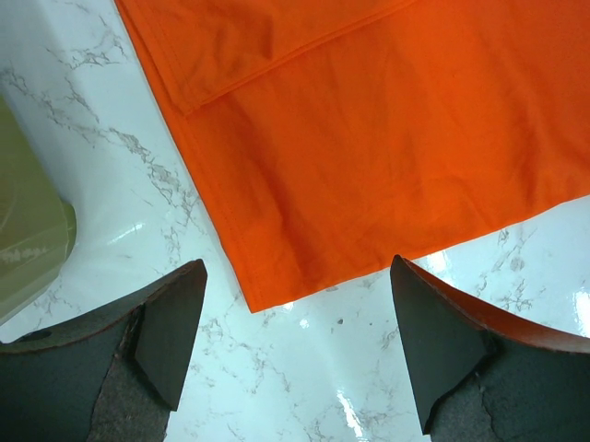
- I'm aiming for the orange cloth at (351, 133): left or right from here?
- Right, no doubt.
- Along the approach direction, how far must the gripper still advance to reach the orange cloth? I need it in mm. Roughly is fine.
- The orange cloth: 151 mm.
